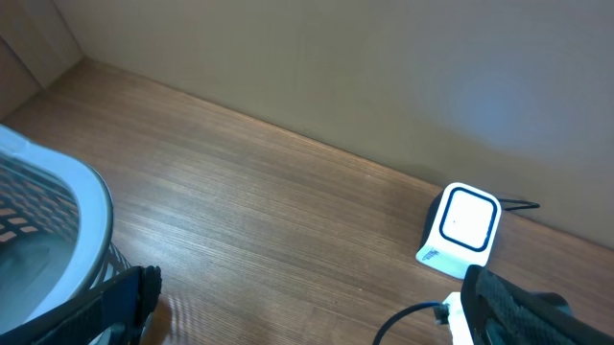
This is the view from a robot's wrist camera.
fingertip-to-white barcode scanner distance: 439 mm
